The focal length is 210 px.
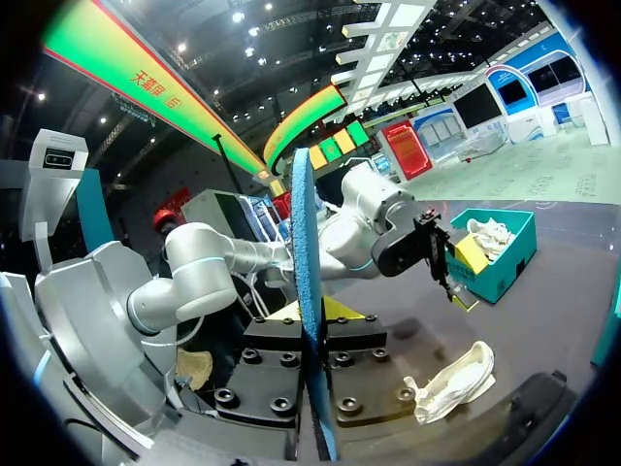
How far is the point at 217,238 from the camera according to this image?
405 mm

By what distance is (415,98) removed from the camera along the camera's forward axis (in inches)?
304.27

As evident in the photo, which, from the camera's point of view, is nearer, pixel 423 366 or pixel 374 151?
pixel 423 366

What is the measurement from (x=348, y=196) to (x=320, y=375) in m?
0.39

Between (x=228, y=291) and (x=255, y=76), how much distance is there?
676.9 cm

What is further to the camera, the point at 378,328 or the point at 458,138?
the point at 458,138

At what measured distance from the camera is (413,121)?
6844mm

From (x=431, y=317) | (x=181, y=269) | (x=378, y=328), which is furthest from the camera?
(x=431, y=317)

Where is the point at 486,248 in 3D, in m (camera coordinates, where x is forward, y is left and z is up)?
(0.543, -0.614, -0.088)

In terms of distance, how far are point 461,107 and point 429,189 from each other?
432.3 cm

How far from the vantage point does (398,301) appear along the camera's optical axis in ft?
2.27

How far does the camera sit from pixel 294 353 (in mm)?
73

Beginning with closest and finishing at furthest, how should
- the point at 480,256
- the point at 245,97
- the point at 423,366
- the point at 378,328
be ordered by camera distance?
the point at 378,328 → the point at 480,256 → the point at 423,366 → the point at 245,97

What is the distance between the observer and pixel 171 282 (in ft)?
1.08

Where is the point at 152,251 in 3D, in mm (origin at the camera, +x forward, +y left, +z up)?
(5699, 5854, -1029)

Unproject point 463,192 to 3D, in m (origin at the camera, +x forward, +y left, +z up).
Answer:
(3.360, -3.010, 0.623)

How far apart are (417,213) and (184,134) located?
25.441 feet

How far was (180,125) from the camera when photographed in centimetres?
476.1

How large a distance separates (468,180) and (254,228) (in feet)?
19.62

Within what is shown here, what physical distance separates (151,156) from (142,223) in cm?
248.7

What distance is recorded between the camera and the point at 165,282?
32.9 centimetres

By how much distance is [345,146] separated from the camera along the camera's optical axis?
25.537ft
